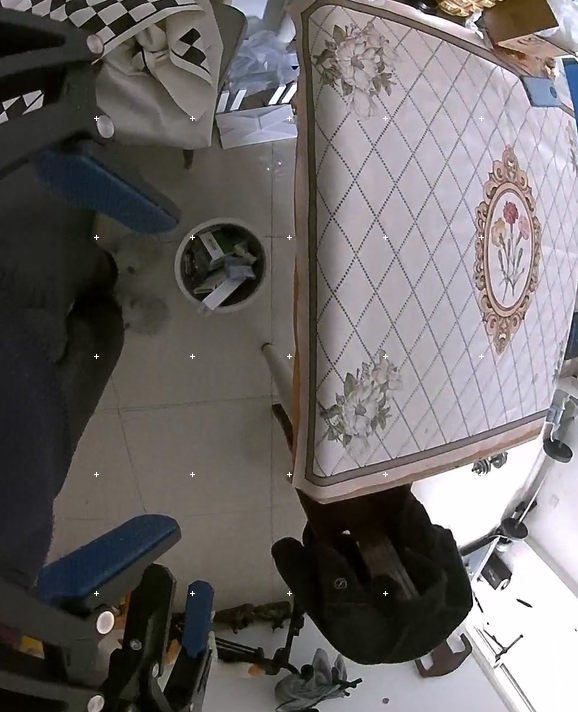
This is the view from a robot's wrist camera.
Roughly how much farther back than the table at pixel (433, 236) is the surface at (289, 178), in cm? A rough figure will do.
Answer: about 57 cm
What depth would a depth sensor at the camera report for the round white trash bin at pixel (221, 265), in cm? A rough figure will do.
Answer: about 90 cm
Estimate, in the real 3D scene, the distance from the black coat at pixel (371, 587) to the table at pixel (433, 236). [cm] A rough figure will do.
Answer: about 97 cm
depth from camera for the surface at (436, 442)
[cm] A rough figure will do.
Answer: about 60 cm
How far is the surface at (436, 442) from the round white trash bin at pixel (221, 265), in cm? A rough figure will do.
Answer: about 69 cm
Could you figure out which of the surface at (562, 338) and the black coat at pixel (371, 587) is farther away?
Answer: the black coat at pixel (371, 587)
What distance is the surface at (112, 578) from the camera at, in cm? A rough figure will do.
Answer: about 7 cm
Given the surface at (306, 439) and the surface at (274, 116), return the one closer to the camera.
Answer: the surface at (306, 439)
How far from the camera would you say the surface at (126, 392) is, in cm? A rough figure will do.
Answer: about 110 cm
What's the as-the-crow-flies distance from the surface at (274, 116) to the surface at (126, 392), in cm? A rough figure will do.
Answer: about 106 cm
